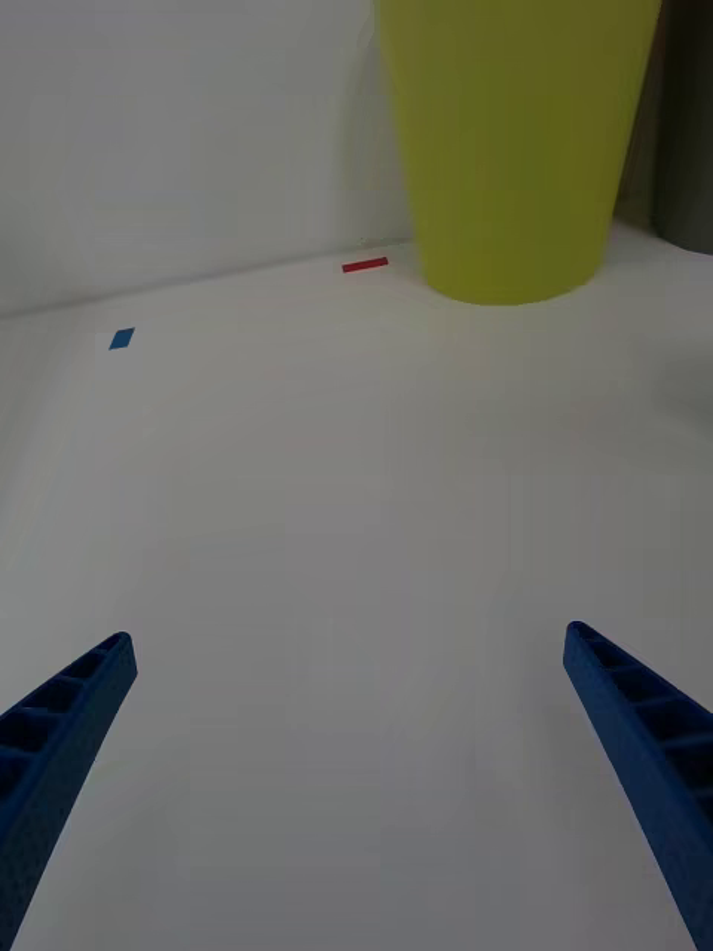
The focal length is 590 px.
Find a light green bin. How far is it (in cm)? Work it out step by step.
Position in the image: (513, 150)
Edge pixels: (400, 153), (626, 153)
Size in the image = 626 − 400 = 226 px
True size ≈ 16.7 cm
Distance from the camera = focal length × true size ÷ size in the image = 590 × 16.7 ÷ 226 = 43.6 cm
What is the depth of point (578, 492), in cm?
32.4
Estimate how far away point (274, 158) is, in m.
0.549
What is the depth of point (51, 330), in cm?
59.7
